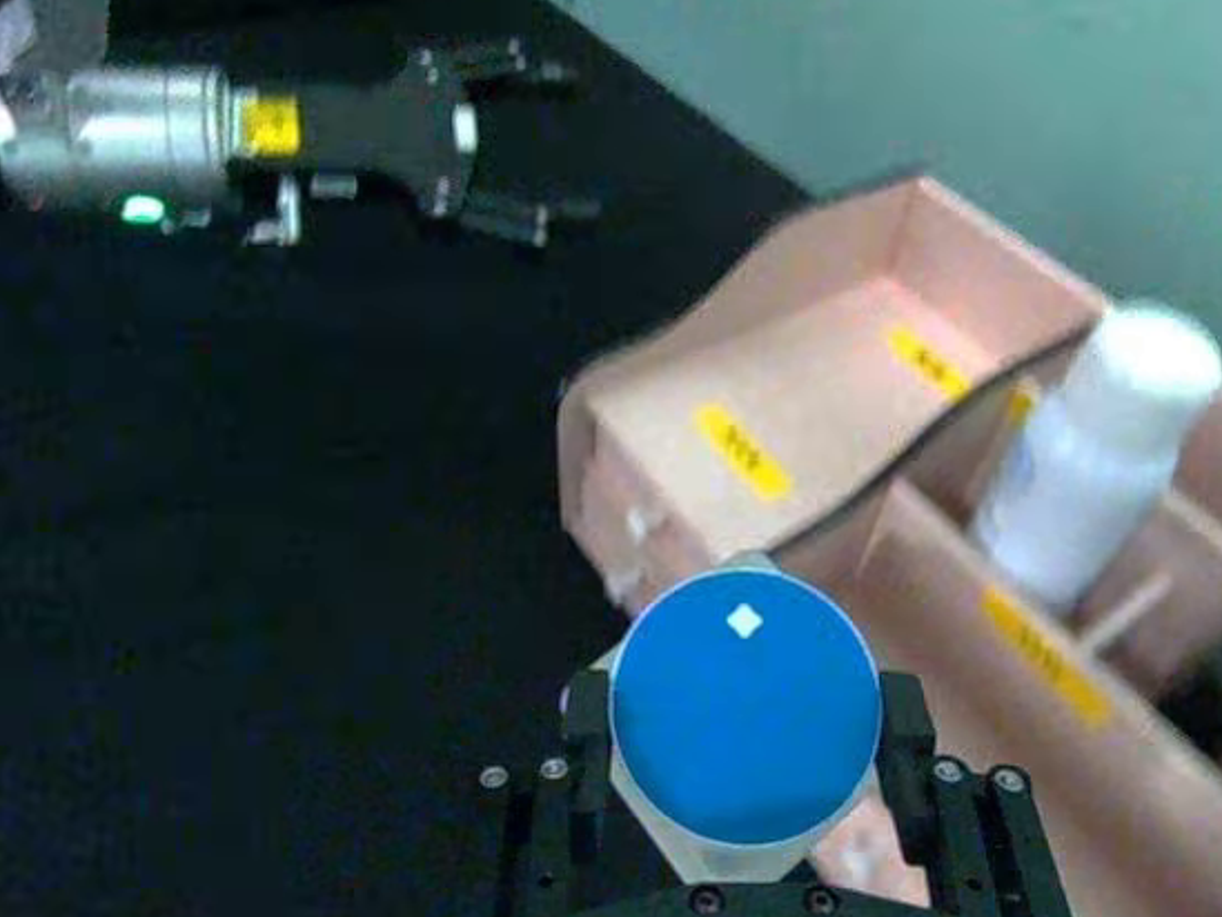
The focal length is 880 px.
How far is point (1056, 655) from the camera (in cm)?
26.8
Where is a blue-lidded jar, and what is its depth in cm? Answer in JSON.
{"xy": [744, 679], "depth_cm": 15.3}
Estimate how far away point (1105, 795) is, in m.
0.27
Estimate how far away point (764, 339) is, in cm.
38.7
